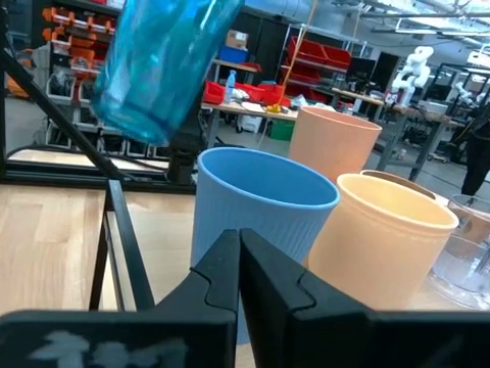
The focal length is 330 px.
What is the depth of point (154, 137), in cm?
25.8
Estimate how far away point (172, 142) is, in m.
0.666
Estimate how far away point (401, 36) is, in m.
4.748
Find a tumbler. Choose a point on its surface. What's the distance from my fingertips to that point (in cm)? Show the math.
Where the fingertips would meet: pixel (236, 242), depth ≈ 10.9 cm
Tumbler: pixel (162, 61), depth ≈ 23.2 cm
Ahead = object depth - fingertip depth = 23.2 - 10.9 = 12.3 cm
Right of the fingertips ≈ -4.0 cm
Down from the fingertips ≈ -10.6 cm
Total distance = √(ahead² + right² + down²) = √(12.3² + (-4.0)² + (-10.6)²) = 16.7 cm
